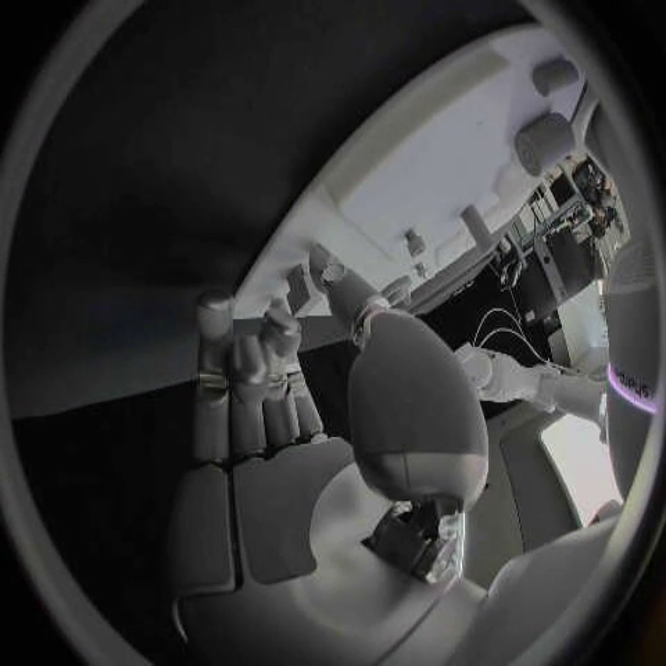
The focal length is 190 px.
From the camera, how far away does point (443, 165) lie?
0.241 feet

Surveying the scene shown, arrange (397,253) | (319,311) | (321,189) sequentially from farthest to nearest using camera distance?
(319,311), (397,253), (321,189)

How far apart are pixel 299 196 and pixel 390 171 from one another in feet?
0.150

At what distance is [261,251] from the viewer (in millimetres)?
104

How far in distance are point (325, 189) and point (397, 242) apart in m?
0.073

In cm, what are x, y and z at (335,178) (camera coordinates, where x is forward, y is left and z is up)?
(7.4, -0.3, 5.6)

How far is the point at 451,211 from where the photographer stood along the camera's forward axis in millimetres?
121

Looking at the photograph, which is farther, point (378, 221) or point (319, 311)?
point (319, 311)

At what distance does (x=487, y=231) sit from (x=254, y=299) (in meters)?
0.201

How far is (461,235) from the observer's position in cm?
20.6

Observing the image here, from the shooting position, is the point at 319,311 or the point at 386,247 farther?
the point at 319,311

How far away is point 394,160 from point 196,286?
121 mm

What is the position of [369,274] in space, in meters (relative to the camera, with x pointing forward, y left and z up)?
(0.202, -0.047, 0.052)

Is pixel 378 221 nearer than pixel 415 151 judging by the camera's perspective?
No

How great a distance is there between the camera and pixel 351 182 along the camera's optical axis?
0.231 feet

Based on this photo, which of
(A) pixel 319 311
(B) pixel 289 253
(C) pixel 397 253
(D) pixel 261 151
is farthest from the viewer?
(A) pixel 319 311

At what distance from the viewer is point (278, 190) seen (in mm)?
77

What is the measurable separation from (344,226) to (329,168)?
40 millimetres

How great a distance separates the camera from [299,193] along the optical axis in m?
0.084

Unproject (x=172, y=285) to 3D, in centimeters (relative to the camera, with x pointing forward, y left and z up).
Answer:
(8.6, 9.1, 2.2)

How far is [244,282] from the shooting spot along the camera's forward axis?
116 mm

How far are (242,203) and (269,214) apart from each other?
0.017 meters

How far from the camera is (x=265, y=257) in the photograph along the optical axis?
0.103 meters
